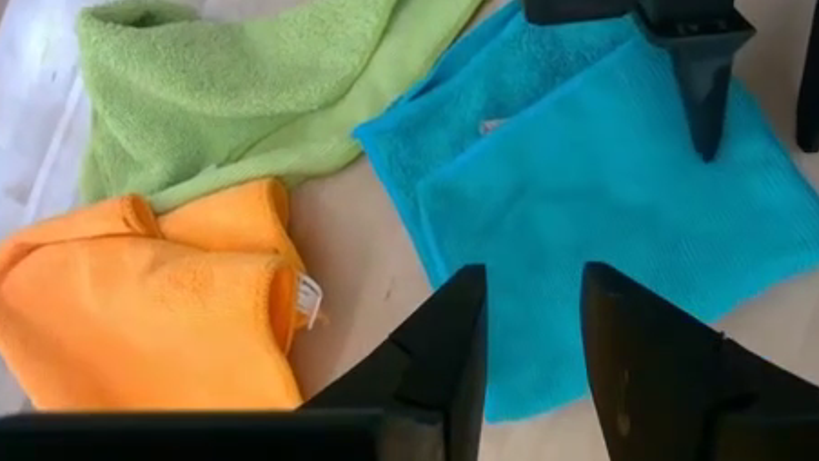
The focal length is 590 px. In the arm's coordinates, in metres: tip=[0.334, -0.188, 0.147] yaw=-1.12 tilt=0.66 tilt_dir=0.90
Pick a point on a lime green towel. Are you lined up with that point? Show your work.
Lime green towel: at (235, 100)
Going straight down, the gripper lands at: (615, 320)
Gap right in the image ~ -0.192 m
Gap up in the image ~ 0.117 m
Image right, in the arm's axes = (cos(yaw), sin(yaw)) = (cos(-1.12), sin(-1.12)) = (0.436, -0.900)
Image up, in the arm's axes = (-sin(yaw), cos(yaw)) = (0.900, 0.436)
Move = gap right * image right + gap up * image up = -0.192 * (0.436, -0.900) + 0.117 * (0.900, 0.436) = (0.022, 0.224) m
Goal = tip + move = (0.334, -0.188) + (0.022, 0.224) = (0.356, 0.036) m
Distance to move = sqrt(0.022**2 + 0.224**2) = 0.225 m
Lined up (within 0.02 m)? 0.225 >= 0.02, so no
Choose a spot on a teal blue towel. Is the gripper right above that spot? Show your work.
Teal blue towel: at (540, 169)
Going straight down, the gripper lands at: (615, 320)
Gap right in the image ~ -0.027 m
Gap up in the image ~ 0.065 m
Image right, in the arm's axes = (cos(yaw), sin(yaw)) = (cos(-1.12), sin(-1.12)) = (0.436, -0.900)
Image up, in the arm's axes = (-sin(yaw), cos(yaw)) = (0.900, 0.436)
Move = gap right * image right + gap up * image up = -0.027 * (0.436, -0.900) + 0.065 * (0.900, 0.436) = (0.047, 0.053) m
Goal = tip + move = (0.334, -0.188) + (0.047, 0.053) = (0.381, -0.135) m
Distance to move = sqrt(0.047**2 + 0.053**2) = 0.071 m
Lined up (within 0.02 m)? 0.071 >= 0.02, so no
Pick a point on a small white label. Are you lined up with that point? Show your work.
Small white label: at (311, 294)
Going straight down, the gripper lands at: (615, 320)
Gap right in the image ~ -0.143 m
Gap up in the image ~ 0.014 m
Image right, in the arm's axes = (cos(yaw), sin(yaw)) = (cos(-1.12), sin(-1.12)) = (0.436, -0.900)
Image up, in the arm's axes = (-sin(yaw), cos(yaw)) = (0.900, 0.436)
Move = gap right * image right + gap up * image up = -0.143 * (0.436, -0.900) + 0.014 * (0.900, 0.436) = (-0.050, 0.135) m
Goal = tip + move = (0.334, -0.188) + (-0.050, 0.135) = (0.284, -0.053) m
Distance to move = sqrt((-0.050)**2 + 0.135**2) = 0.144 m
Lined up (within 0.02 m)? 0.144 >= 0.02, so no
